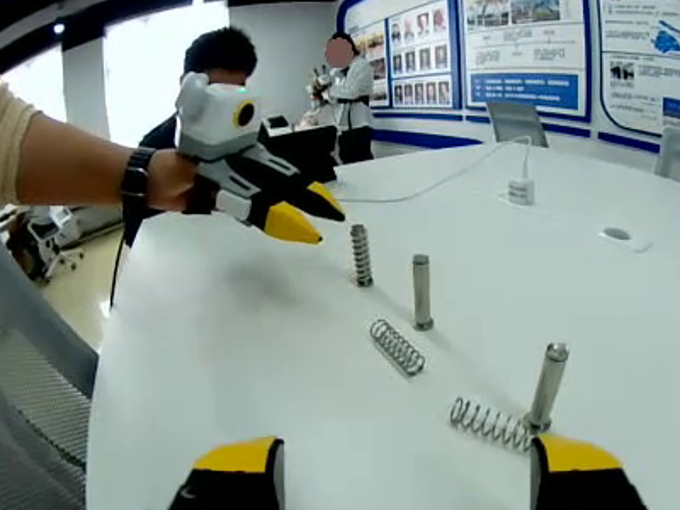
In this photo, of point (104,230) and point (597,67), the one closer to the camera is point (597,67).
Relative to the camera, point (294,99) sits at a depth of 4.41 meters.
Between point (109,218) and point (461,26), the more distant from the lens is point (109,218).
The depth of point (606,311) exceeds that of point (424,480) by 0.09 meters.
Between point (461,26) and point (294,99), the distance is 2.52 meters.
